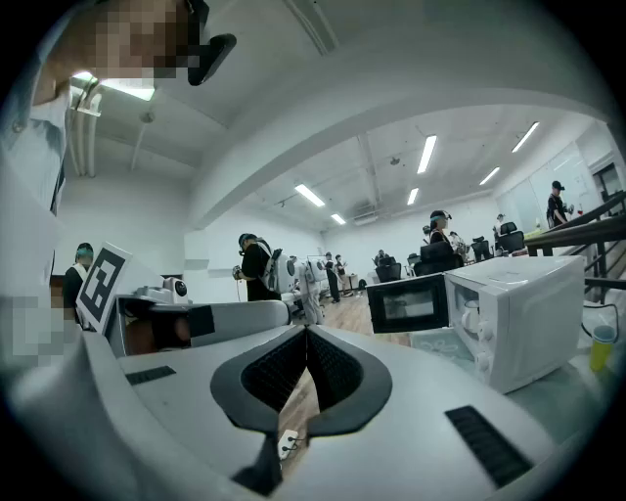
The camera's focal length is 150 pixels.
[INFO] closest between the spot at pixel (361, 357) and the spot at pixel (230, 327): the spot at pixel (361, 357)
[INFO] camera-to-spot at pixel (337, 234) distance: 587.7 centimetres
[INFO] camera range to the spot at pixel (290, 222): 465.6 centimetres
